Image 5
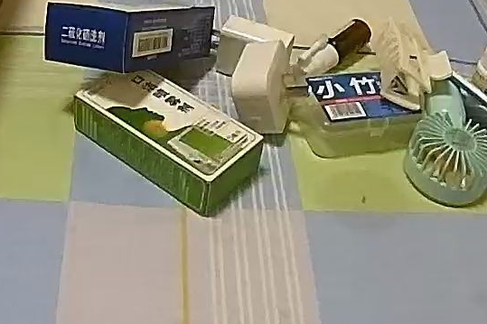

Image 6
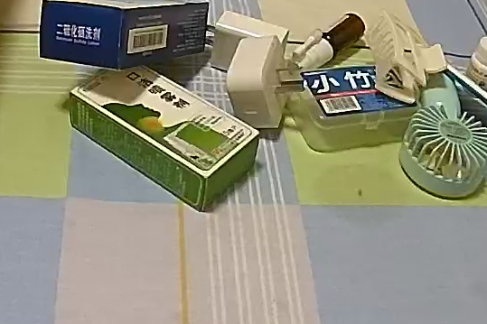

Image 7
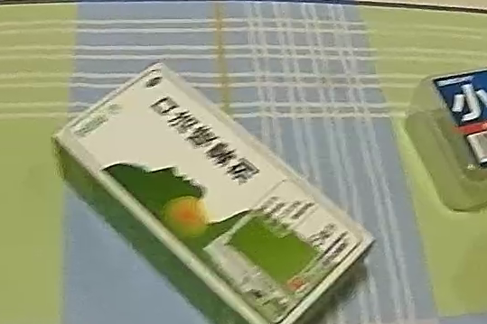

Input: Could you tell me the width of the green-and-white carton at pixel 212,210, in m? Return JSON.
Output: {"result_m": 0.060}
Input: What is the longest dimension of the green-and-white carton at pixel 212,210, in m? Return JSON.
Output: {"result_m": 0.116}
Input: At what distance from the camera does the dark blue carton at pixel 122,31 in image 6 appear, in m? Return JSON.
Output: {"result_m": 0.389}
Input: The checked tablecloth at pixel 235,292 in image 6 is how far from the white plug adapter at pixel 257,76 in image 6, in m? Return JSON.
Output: {"result_m": 0.144}
